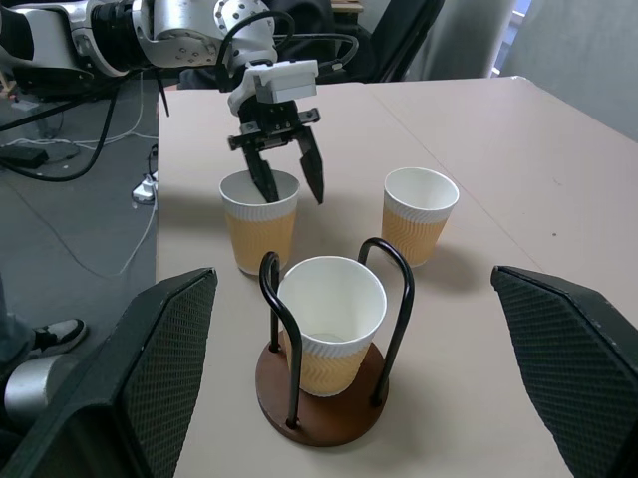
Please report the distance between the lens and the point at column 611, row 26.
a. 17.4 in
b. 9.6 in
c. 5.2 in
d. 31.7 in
d.
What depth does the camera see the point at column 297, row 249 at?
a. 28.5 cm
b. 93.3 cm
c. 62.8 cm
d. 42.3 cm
d.
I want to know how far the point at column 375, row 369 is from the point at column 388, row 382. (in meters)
0.016 m.
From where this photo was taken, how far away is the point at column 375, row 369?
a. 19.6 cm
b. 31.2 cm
b.
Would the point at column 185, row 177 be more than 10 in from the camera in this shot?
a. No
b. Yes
b.
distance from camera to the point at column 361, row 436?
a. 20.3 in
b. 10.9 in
b.
